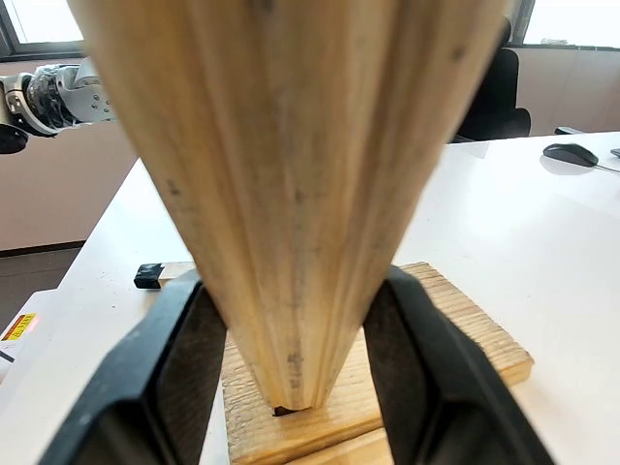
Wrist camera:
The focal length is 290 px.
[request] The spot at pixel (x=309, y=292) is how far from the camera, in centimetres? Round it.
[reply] 7
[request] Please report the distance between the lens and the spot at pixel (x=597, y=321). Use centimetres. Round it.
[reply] 28
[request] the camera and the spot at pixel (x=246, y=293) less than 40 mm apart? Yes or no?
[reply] no
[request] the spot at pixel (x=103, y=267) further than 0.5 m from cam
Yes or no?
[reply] no
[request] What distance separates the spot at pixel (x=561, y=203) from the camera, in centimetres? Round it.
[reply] 48
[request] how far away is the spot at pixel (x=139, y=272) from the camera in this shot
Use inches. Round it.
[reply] 13
